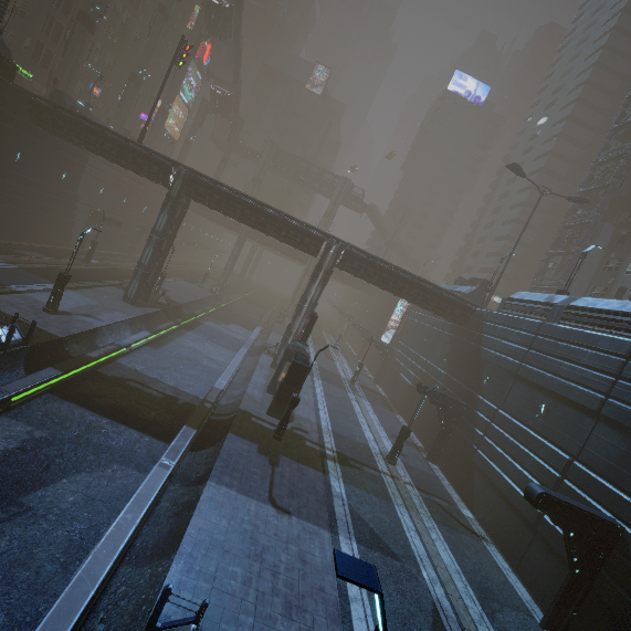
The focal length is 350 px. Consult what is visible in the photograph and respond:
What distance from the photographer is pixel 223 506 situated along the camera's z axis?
1229 cm

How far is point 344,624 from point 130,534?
6.50m

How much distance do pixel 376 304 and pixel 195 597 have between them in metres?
55.3

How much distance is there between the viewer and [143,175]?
2803cm

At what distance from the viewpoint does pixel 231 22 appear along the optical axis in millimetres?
48511

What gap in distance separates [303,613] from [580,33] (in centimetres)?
9585

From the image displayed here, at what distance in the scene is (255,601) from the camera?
960 centimetres

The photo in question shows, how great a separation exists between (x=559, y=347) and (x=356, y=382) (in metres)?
22.2

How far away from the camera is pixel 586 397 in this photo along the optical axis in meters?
17.3

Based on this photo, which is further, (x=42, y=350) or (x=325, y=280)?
(x=325, y=280)

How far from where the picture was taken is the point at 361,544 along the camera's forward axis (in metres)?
13.9

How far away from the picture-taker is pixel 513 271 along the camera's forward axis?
59.7m

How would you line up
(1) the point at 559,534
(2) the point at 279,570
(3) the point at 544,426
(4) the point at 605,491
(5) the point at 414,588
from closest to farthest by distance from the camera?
1. (2) the point at 279,570
2. (5) the point at 414,588
3. (4) the point at 605,491
4. (1) the point at 559,534
5. (3) the point at 544,426

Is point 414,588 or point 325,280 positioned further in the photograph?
point 325,280

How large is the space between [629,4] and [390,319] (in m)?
62.7

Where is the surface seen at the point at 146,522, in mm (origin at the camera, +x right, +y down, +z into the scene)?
(-5495, 6674, 11541)

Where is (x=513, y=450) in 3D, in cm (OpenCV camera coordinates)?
(1080, 734, 2005)

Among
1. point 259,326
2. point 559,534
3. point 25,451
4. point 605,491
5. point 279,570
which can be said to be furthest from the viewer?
point 259,326

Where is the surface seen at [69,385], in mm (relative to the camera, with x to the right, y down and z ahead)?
(-11710, 3277, 16529)

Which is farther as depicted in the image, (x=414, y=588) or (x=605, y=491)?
(x=605, y=491)

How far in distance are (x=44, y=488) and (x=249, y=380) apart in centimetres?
1508

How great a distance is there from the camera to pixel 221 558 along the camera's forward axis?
1032 centimetres

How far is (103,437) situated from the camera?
14.3 meters
